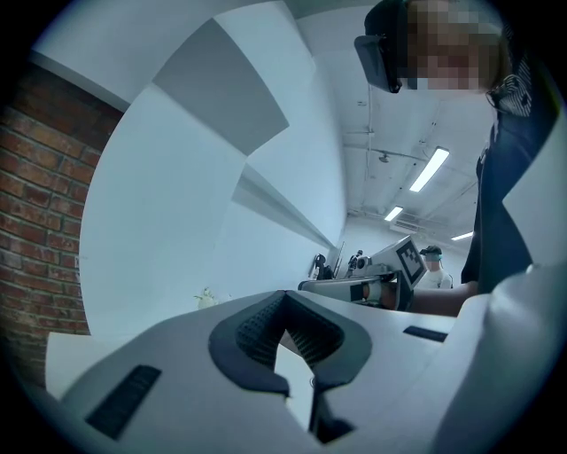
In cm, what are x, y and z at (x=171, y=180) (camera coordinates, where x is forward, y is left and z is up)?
(25.8, 26.4, 11.4)

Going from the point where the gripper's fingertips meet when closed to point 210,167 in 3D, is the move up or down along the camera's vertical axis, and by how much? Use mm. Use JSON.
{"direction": "up", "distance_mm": 224}

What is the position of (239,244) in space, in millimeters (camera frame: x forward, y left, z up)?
(709, 229, -87)

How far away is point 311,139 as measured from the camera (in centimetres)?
86.4

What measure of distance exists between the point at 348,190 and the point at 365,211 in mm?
1410

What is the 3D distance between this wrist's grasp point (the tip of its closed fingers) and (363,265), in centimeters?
17.0

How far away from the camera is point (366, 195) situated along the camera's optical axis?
305.4cm

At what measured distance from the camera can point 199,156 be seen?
0.973 ft

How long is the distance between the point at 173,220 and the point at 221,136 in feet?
0.87

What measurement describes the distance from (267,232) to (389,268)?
0.80m

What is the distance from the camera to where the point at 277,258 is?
112.4 centimetres

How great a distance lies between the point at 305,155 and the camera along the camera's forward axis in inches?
32.77

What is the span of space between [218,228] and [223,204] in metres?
0.08

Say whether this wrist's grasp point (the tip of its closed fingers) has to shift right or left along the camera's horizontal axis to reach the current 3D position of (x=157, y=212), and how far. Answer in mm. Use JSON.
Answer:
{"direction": "left", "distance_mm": 301}

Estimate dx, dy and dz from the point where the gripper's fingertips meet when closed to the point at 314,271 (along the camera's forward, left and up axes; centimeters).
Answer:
(224.6, -59.2, -74.2)

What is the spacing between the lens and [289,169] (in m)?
0.71

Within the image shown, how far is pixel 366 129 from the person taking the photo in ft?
4.49

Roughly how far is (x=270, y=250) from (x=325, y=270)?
1683 millimetres

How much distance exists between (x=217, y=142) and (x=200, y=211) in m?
0.20

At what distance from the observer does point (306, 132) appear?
2.529 ft

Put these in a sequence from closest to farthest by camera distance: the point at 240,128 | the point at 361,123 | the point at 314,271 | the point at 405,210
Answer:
the point at 240,128 < the point at 361,123 < the point at 314,271 < the point at 405,210

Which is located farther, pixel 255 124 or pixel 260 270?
pixel 260 270

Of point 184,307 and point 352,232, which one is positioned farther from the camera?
point 352,232

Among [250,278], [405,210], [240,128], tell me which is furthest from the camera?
[405,210]

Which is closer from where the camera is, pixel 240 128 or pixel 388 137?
pixel 240 128

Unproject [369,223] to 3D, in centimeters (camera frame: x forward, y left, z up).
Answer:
(409.3, -297.6, 17.7)

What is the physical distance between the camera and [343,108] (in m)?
1.24
